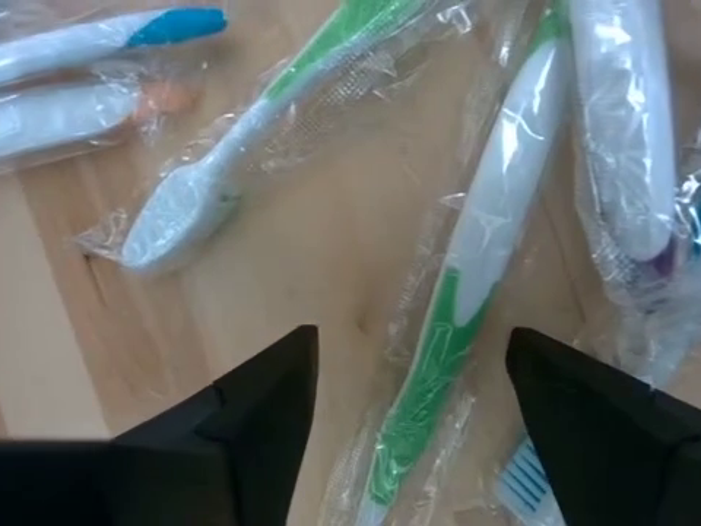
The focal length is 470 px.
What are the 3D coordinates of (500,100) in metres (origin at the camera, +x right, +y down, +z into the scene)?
(0.032, -0.034, 0.098)

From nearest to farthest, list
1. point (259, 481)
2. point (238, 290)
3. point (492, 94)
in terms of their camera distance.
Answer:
point (259, 481) → point (492, 94) → point (238, 290)

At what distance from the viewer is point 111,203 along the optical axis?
0.413 ft

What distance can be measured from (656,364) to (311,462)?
83 mm

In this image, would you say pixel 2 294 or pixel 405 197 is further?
pixel 2 294

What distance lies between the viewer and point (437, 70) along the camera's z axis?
0.101 metres

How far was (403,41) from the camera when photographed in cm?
10.2

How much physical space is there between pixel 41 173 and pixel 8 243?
0.077 feet

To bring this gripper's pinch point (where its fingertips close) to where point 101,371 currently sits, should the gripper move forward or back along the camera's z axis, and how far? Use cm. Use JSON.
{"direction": "forward", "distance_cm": 2.5}

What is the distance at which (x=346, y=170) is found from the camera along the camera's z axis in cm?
10.9

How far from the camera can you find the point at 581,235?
3.84 inches

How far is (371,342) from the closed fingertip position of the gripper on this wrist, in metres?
0.011

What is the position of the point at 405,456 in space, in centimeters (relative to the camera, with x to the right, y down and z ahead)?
(1.3, 4.5, 11.0)

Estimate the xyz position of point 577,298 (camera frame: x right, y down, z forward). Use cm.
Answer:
(4.9, 0.8, 9.9)

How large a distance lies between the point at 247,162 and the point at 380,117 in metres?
0.034

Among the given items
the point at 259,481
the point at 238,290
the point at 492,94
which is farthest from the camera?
the point at 238,290

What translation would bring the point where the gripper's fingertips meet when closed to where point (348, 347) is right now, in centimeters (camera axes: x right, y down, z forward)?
(-1.6, 0.1, 0.5)

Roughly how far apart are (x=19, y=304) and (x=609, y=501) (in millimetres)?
152

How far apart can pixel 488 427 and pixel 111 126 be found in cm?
11.8

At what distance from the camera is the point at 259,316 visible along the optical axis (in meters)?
0.119

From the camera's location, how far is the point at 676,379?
9.6 centimetres

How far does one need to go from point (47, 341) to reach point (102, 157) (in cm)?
5.5

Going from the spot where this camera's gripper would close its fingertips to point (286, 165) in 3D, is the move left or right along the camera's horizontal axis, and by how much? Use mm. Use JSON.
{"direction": "left", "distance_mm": 31}

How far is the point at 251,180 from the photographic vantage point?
115 millimetres

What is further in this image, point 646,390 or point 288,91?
point 288,91

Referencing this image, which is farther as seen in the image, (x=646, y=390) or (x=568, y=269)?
(x=568, y=269)

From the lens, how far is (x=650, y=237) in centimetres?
8.0
